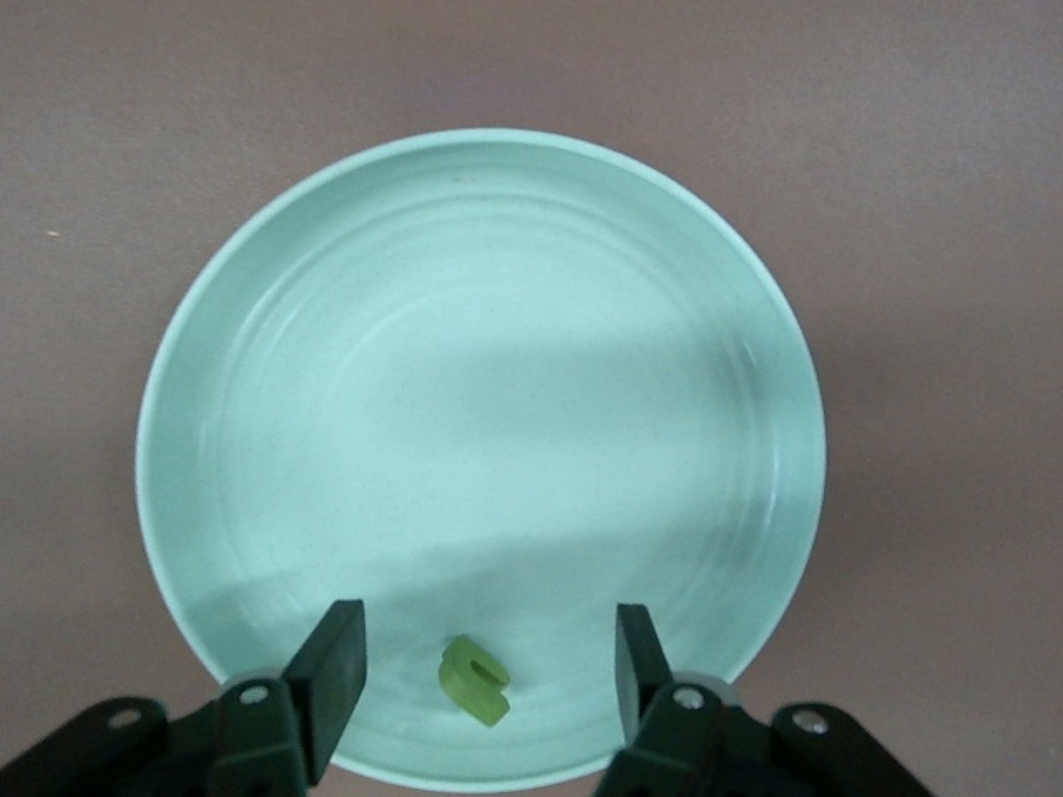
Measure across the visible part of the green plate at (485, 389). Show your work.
Actual size ~ 19.6 cm
Edges: (194, 646), (762, 265)
Size in the image = sqrt((762 - 194)**2 + (646 - 265)**2) = 684 px
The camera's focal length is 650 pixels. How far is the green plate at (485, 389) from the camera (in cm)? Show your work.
Depth = focal length * actual size / size in the image = 650 * 19.6 / 684 = 18.6 cm
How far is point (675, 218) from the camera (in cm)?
18.3
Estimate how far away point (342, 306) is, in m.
0.19
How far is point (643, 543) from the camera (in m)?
0.22
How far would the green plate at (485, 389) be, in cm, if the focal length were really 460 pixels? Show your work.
Depth = focal length * actual size / size in the image = 460 * 19.6 / 684 = 13.2 cm
